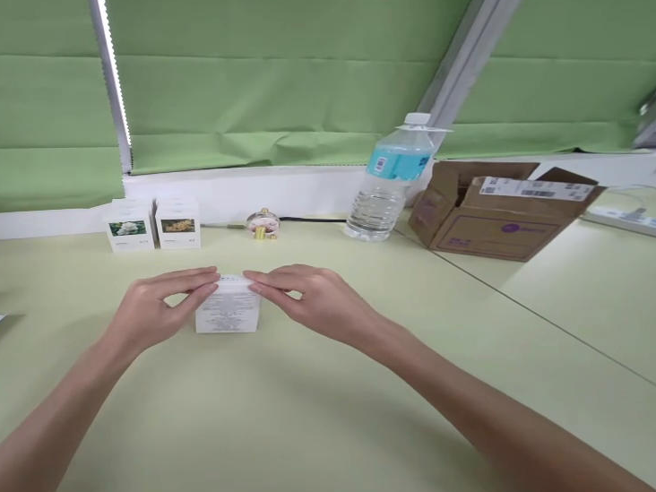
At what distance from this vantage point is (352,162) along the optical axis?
0.821 m

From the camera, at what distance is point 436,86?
2.247 ft

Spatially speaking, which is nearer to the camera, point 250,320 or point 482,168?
point 250,320

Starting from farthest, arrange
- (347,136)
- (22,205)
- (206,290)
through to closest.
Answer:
(347,136) > (22,205) > (206,290)

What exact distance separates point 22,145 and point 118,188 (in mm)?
192

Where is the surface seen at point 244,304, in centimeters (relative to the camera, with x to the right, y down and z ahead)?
(-9.7, 9.5, 34.4)

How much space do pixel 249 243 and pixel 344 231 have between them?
225 millimetres

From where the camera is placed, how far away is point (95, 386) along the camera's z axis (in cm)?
21.1

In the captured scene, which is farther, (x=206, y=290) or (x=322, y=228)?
(x=322, y=228)

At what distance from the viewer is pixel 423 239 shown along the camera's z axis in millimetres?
694

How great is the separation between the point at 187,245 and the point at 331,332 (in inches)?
13.04

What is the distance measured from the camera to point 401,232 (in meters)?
0.730

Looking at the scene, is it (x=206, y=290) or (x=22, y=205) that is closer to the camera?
(x=206, y=290)

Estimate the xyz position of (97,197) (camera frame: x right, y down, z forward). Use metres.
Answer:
(-0.413, -0.111, 0.407)

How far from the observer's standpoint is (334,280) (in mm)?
315

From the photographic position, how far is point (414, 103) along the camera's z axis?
737 mm

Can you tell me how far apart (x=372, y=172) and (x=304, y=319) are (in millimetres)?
377

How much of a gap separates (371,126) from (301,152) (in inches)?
8.02

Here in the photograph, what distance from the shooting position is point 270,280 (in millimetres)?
318

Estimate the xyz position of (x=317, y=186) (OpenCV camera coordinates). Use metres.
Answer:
(-0.020, -0.180, 0.674)

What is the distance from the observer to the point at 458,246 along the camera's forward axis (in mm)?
682

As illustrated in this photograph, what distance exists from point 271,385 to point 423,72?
2.691 ft

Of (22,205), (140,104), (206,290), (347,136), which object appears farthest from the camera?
(347,136)
